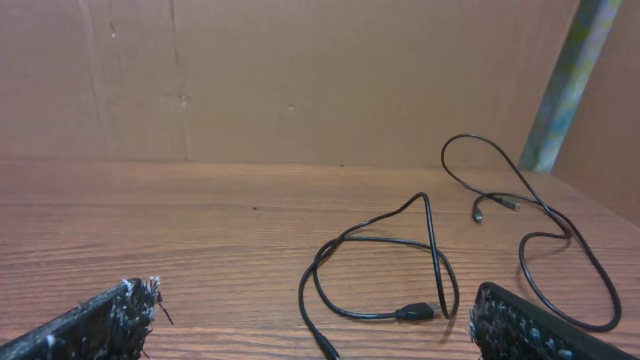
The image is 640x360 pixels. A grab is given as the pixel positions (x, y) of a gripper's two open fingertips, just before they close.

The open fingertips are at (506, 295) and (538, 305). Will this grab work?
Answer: No

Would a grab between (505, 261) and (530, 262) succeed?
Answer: Yes

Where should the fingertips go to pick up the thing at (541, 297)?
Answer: [[504, 254], [530, 261]]

